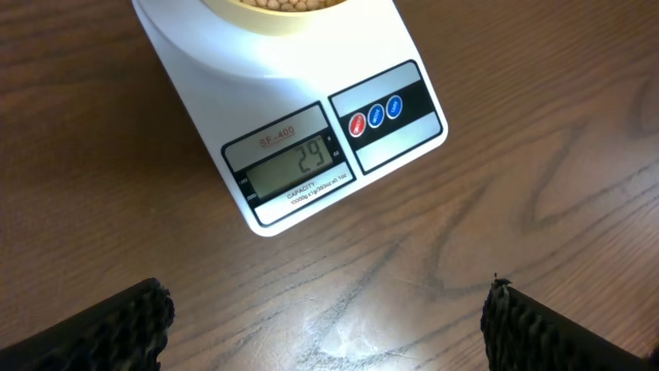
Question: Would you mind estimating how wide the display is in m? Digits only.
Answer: 0.019

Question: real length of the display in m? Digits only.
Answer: 0.051

